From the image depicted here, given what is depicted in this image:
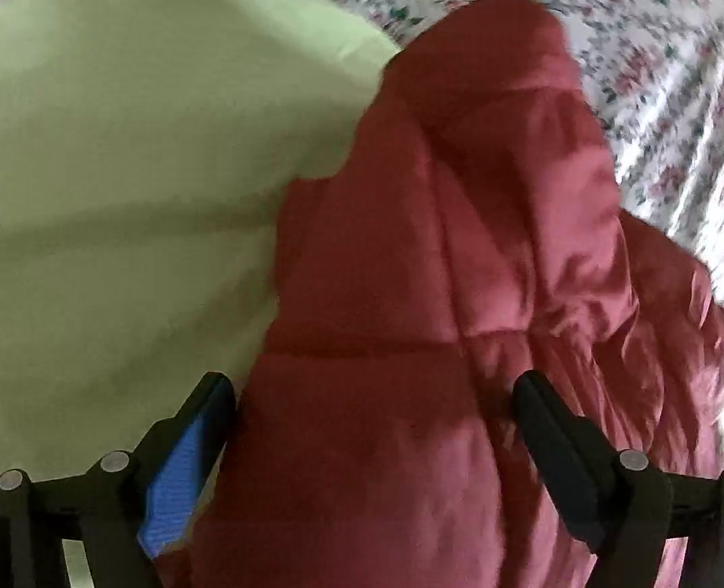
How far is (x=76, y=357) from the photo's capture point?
121 millimetres

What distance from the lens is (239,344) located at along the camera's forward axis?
160 mm

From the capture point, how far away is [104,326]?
13.1cm

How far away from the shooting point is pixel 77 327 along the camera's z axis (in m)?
0.125

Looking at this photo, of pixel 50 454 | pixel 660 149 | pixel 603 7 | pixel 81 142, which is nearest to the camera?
pixel 50 454

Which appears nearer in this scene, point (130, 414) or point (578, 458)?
point (578, 458)

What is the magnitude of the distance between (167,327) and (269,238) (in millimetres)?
61

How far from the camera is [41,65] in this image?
0.133 metres

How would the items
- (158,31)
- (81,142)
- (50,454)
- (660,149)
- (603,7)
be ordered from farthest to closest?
(660,149), (603,7), (158,31), (81,142), (50,454)

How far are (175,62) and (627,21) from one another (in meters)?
0.321

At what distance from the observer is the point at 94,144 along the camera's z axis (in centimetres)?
14.4

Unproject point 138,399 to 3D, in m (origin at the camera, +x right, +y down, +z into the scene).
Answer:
(-0.079, 0.039, 0.129)

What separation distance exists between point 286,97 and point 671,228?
439 mm

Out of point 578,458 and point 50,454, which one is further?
point 50,454

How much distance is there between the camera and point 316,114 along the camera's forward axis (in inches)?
8.26

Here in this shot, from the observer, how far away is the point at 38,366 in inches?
4.37

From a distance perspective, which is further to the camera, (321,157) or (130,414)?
(321,157)

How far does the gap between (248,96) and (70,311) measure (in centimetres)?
13.6

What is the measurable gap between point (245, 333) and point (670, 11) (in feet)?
1.230

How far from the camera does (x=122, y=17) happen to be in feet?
0.524

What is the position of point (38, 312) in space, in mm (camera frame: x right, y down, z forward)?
(-116, 9, 117)

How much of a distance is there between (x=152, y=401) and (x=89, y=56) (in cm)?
16.6

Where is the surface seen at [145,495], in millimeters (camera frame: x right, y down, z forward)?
(-41, 39, 65)
